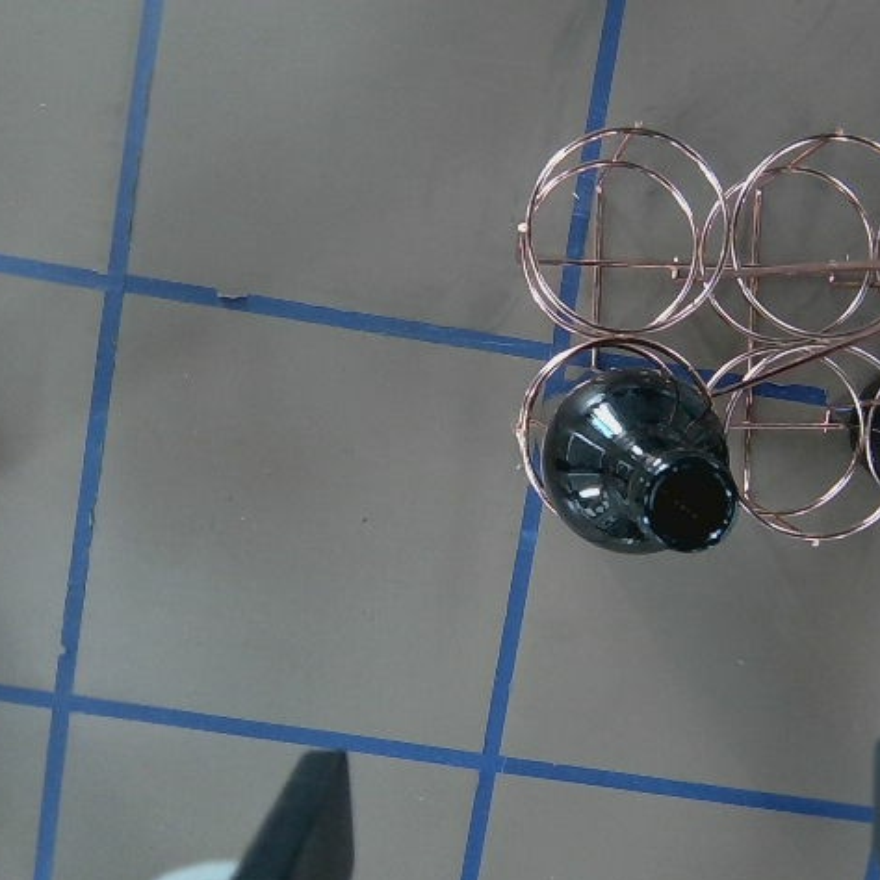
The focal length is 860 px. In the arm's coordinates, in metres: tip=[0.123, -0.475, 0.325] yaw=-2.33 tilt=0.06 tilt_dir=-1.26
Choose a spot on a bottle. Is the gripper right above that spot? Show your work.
Bottle: at (663, 500)
Spot straight below the gripper: (548, 528)
Error right in the picture ≈ 0.023 m
Error up in the picture ≈ 0.041 m
Picture right, in the arm's axes = (cos(yaw), sin(yaw)) = (cos(-2.33), sin(-2.33)) = (-0.688, -0.725)
Picture up, in the arm's axes = (-sin(yaw), cos(yaw)) = (0.725, -0.688)
Move = error right · picture right + error up · picture up = 0.023 · (-0.688, -0.725) + 0.041 · (0.725, -0.688) = (0.014, -0.045) m
Target = tip + move = (0.123, -0.475) + (0.014, -0.045) = (0.137, -0.520) m
Distance to move = √(0.014² + (-0.045)²) = 0.047 m
Lined up (within 0.02 m)? 0.047 ≥ 0.02, so no
